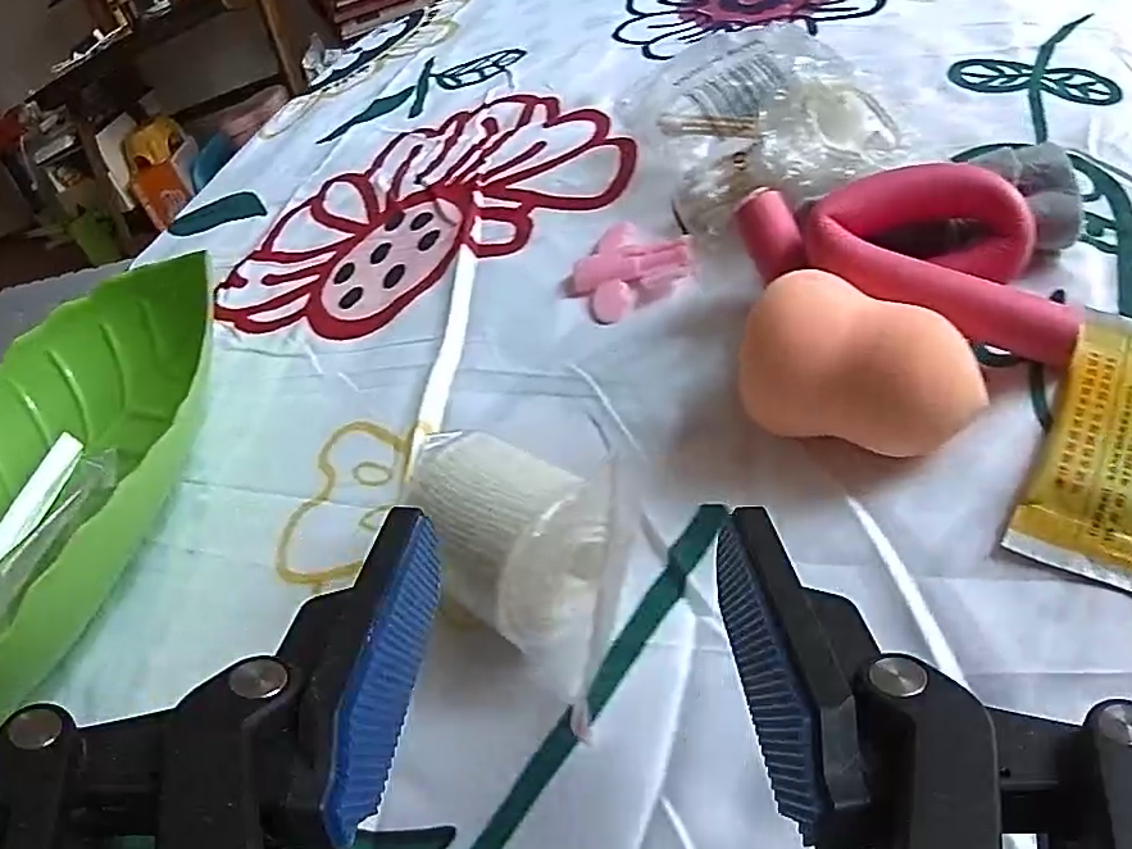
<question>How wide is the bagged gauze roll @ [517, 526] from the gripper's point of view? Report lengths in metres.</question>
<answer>I'd estimate 0.046 m.</answer>
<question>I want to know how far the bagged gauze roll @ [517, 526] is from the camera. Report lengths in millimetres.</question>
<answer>About 150 mm.</answer>
